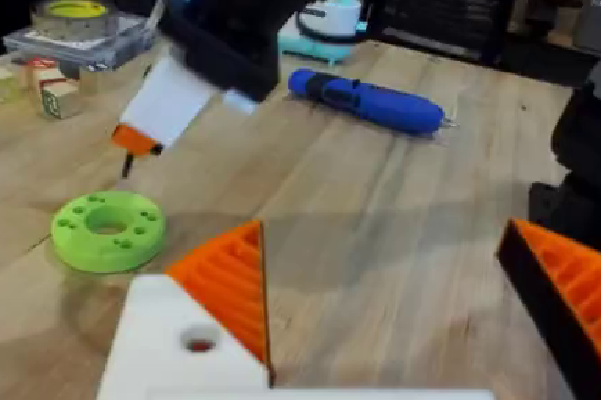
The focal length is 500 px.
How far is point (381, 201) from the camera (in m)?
0.51
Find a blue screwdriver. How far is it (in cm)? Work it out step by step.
Location: (367, 103)
Opposite edges: (290, 75), (442, 124)
Size in pixels = √((442 - 290)² + (124 - 75)²) = 160 px
Actual size ≈ 20.8 cm
Depth = focal length × actual size / size in pixels = 500 × 20.8 / 160 = 65.0 cm
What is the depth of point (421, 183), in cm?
55.0
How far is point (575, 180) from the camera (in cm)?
44.5
